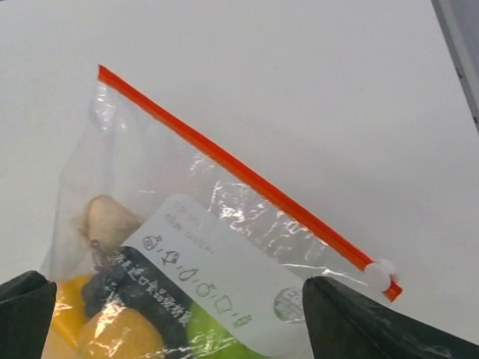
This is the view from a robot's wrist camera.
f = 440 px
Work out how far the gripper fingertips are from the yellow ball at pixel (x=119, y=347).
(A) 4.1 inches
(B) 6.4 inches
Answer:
B
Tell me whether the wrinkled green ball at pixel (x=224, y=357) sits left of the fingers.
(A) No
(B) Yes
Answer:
A
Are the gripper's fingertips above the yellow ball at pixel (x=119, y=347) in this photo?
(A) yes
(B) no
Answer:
A
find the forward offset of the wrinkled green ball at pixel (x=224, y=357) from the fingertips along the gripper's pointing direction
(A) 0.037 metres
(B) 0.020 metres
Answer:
A
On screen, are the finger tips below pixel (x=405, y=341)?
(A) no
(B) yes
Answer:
A
